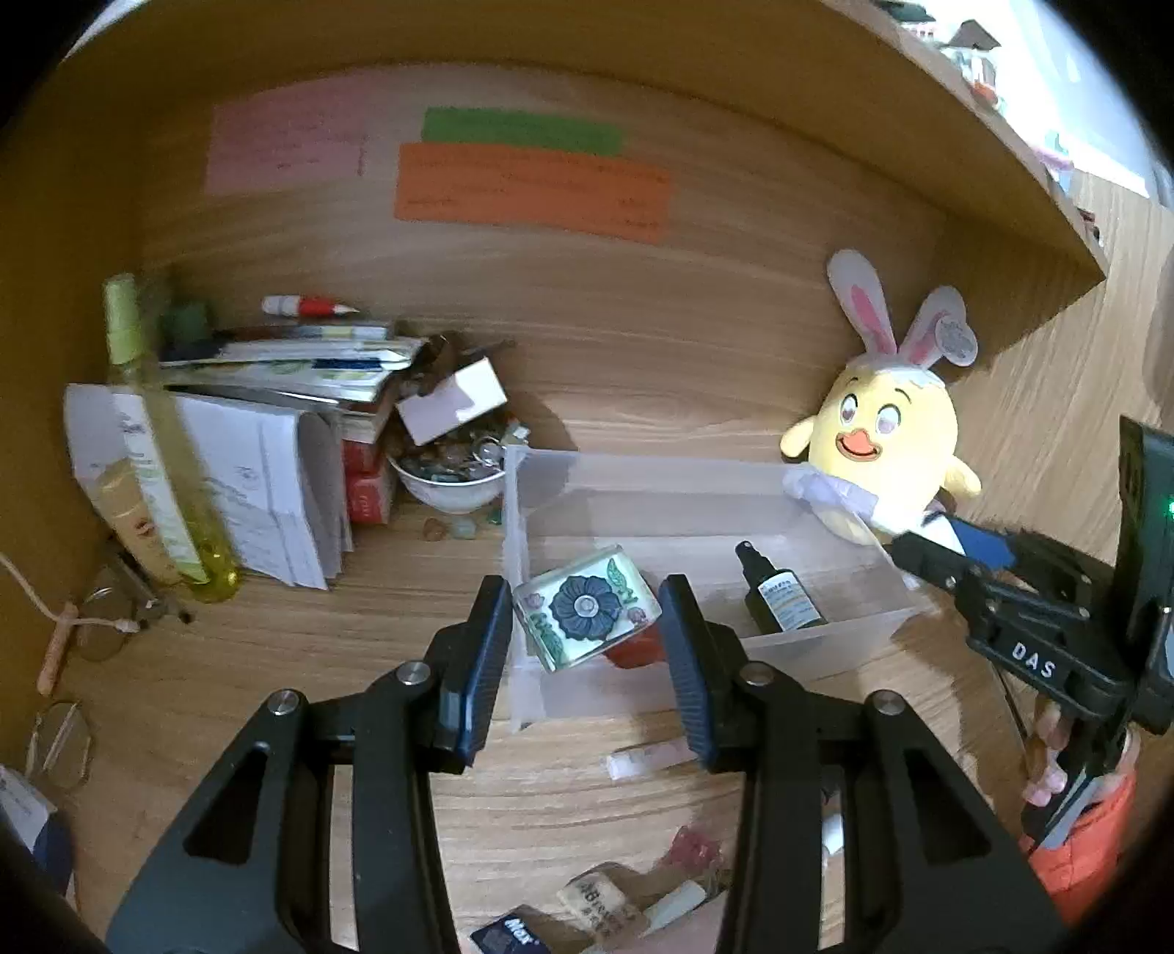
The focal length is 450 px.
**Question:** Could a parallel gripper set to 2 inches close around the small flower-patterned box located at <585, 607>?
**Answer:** Yes.

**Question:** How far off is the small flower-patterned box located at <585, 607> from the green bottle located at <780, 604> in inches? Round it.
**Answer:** 8 inches.

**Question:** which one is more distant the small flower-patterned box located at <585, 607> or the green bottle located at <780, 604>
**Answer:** The green bottle.

